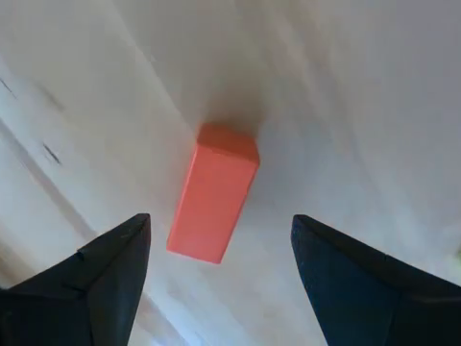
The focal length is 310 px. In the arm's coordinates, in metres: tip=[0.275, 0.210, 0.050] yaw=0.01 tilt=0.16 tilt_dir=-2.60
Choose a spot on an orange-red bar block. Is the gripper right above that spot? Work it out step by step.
Orange-red bar block: at (214, 192)
Going straight down, the gripper lands at: (231, 187)
Gap right in the image ~ -0.007 m
Gap up in the image ~ -0.004 m
Image right, in the arm's axes = (cos(yaw), sin(yaw)) = (cos(0.01), sin(0.01)) = (1.000, 0.010)
Image up, in the arm's axes = (-sin(yaw), cos(yaw)) = (-0.010, 1.000)
Move = gap right * image right + gap up * image up = -0.007 * (1.000, 0.010) + (-0.004) * (-0.010, 1.000) = (-0.007, -0.004) m
Target = tip + move = (0.275, 0.210) + (-0.007, -0.004) = (0.268, 0.206) m
Distance to move = sqrt((-0.007)**2 + (-0.004)**2) = 0.008 m
Lined up (within 0.02 m)? 0.008 < 0.02, so yes
